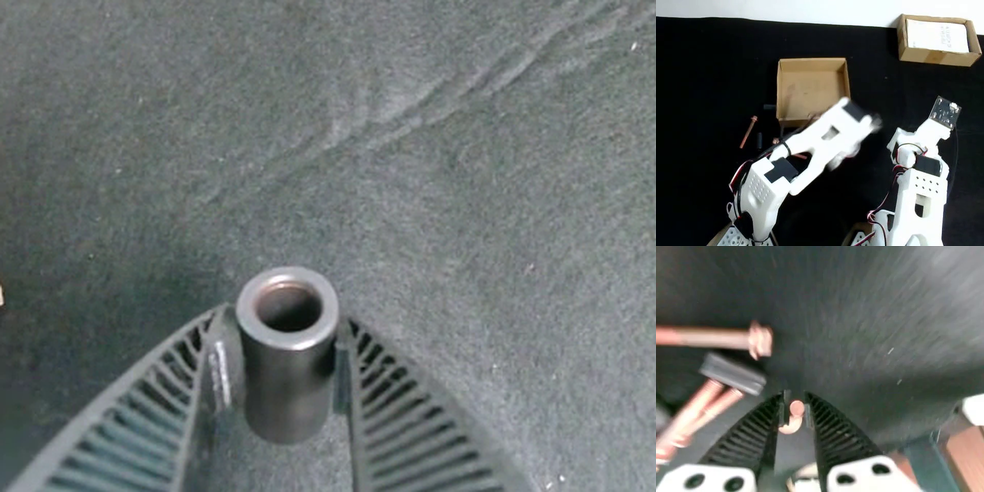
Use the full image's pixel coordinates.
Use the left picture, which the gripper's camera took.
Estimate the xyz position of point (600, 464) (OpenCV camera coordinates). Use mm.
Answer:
(71, 57, 174)

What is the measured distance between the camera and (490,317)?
0.603 feet

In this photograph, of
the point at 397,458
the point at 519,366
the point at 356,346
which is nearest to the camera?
the point at 397,458

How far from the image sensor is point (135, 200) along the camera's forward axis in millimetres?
203

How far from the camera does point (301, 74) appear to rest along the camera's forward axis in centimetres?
20.4

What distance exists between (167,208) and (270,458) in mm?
80

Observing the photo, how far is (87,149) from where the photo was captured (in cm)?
20.9

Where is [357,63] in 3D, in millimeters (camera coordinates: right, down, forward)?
(9, -57, 202)

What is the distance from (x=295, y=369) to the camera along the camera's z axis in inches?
4.83

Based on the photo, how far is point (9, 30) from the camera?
8.71 inches

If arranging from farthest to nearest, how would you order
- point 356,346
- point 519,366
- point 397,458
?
point 519,366 > point 356,346 > point 397,458

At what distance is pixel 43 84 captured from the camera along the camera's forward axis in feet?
0.707

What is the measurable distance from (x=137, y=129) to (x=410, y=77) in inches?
3.45

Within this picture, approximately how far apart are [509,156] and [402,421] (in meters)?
0.114

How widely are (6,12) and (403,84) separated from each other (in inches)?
5.48

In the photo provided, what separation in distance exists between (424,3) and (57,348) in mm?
155

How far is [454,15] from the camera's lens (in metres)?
0.202

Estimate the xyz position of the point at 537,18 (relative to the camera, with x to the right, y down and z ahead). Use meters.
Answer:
(0.064, -0.070, 0.199)

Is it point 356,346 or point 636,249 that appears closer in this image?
point 356,346

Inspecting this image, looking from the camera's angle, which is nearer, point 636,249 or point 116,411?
point 116,411

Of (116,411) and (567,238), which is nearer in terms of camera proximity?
(116,411)

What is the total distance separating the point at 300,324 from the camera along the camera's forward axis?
13.9 cm

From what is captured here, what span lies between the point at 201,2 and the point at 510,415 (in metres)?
0.159
